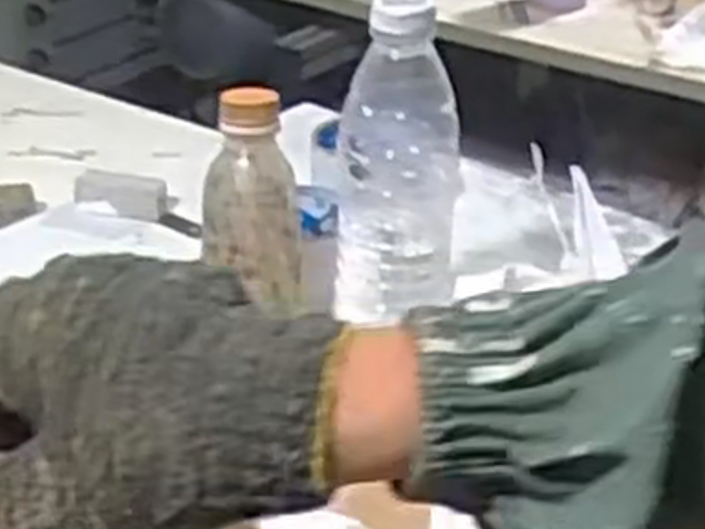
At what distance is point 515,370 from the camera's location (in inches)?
13.97

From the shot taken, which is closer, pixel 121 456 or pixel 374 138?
pixel 121 456

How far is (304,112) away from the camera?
3.547ft

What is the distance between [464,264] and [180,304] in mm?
535

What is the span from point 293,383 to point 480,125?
166.1cm

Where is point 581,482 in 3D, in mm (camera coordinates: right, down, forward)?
(59, 57, 353)

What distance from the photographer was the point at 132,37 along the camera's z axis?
195.5 centimetres

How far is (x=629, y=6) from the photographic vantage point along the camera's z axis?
147.0cm

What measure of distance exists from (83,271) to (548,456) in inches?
5.40

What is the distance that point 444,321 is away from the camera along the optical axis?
1.210 feet

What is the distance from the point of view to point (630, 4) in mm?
1470

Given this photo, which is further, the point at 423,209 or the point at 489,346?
the point at 423,209

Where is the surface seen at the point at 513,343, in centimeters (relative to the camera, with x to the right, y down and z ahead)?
(4.3, 2.1, 36.3)

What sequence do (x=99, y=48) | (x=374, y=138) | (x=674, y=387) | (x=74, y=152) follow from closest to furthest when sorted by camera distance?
1. (x=674, y=387)
2. (x=374, y=138)
3. (x=74, y=152)
4. (x=99, y=48)

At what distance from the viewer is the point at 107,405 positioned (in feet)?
1.15

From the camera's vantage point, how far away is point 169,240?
3.032ft

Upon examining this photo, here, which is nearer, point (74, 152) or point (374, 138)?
point (374, 138)

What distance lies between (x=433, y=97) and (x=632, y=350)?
37.1 cm

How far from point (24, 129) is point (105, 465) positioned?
81.2cm

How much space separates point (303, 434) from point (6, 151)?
78.1cm

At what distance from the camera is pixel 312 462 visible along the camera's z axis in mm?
351

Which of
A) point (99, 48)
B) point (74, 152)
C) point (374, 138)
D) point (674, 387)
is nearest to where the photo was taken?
point (674, 387)

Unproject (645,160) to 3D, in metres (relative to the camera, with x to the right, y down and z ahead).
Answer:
(0.401, -0.143, 1.872)
